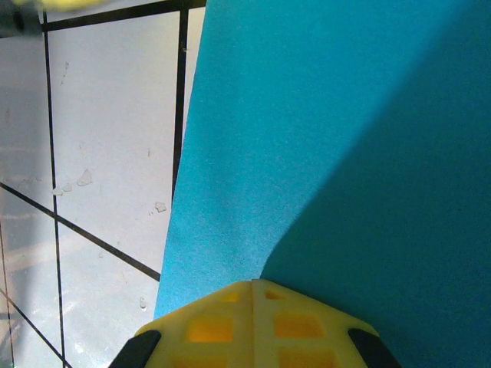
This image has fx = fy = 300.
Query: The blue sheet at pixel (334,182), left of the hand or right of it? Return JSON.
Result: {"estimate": "right"}
